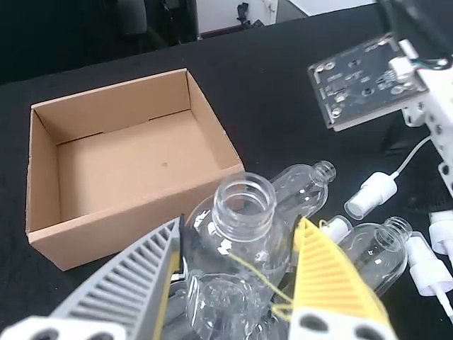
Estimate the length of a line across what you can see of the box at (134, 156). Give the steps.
Physical size ≈ 16.6 cm
Endpoints: (27, 195), (221, 126)
Size in pixels = √((221 - 27)² + (195 - 126)²) = 206 px
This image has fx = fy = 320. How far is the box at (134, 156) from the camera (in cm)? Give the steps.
Distance from the camera = focal length · physical size / size in pixels = 320 · 16.6 / 206 = 25.8 cm
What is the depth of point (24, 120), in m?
0.40
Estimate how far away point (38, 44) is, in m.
0.58
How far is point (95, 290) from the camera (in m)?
0.09
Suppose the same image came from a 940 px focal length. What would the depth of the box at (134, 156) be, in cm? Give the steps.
Distance from the camera = focal length · physical size / size in pixels = 940 · 16.6 / 206 = 75.7 cm
